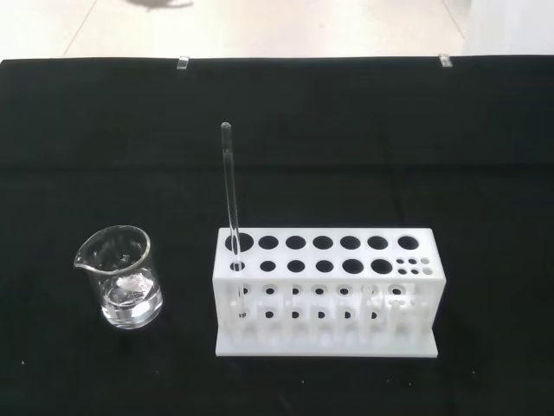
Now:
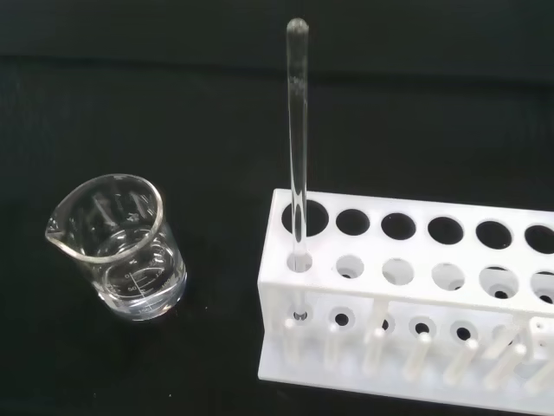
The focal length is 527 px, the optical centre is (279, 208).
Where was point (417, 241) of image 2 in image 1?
[306, 249]
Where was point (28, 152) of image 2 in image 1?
[37, 230]
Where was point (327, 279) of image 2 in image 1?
[254, 273]
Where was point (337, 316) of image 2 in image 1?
[266, 313]
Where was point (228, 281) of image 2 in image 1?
[190, 299]
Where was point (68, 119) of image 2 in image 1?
[65, 206]
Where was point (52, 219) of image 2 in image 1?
[77, 256]
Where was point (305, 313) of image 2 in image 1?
[244, 313]
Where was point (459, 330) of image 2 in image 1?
[344, 313]
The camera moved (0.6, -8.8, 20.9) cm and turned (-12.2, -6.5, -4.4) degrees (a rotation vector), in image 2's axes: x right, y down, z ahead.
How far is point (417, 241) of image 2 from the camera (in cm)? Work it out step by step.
Same point in image 1: (306, 249)
Lens distortion: small
Without the rotation = (306, 249) rotated by (12.2, 6.5, 4.4) degrees = (368, 140)
Parallax in y = 140 - 241 = -101 px
Pixels from centre = 140 - 208 = -68 px
Depth = (focal length × move down - pixels from centre × move ahead) / parallax = (527 × (-8.8) - (-68) × 20.9) / (-101) = (-4637.6 - (-1421.2)) / (-101) = -3216.4 / (-101) = 31.8 cm
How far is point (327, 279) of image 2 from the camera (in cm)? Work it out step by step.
Same point in image 1: (254, 273)
Lens distortion: small
Without the rotation = (254, 273) rotated by (12.2, 6.5, 4.4) degrees = (313, 161)
Parallax in y = 161 - 279 = -118 px
Pixels from centre = 161 - 208 = -47 px
Depth = (focal length × move down - pixels from centre × move ahead) / parallax = (527 × (-8.8) - (-47) × 20.9) / (-118) = (-4637.6 - (-982.3)) / (-118) = -3655.3 / (-118) = 31.0 cm
